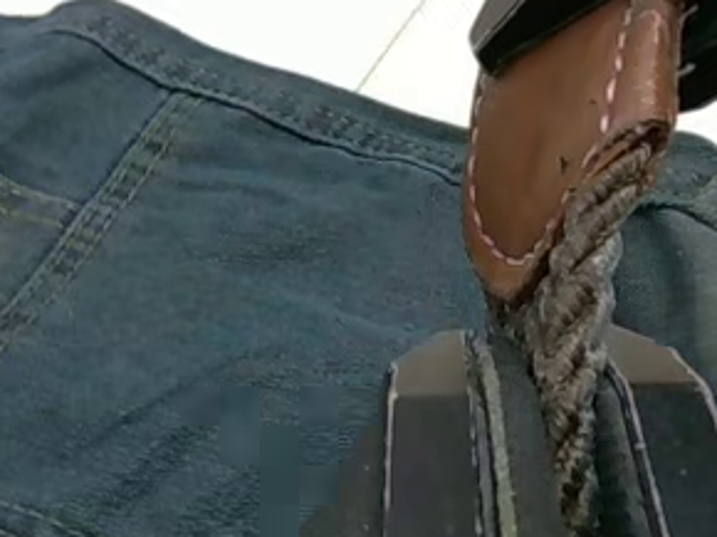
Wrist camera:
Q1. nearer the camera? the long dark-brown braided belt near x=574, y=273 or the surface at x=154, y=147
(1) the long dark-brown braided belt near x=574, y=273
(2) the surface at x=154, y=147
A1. 1

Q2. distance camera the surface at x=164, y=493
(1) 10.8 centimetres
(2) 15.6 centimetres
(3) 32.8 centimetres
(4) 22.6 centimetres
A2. 4

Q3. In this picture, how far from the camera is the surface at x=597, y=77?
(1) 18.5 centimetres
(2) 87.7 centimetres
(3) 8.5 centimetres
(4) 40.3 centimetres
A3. 3

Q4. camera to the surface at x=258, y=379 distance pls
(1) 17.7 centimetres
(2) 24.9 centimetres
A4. 2

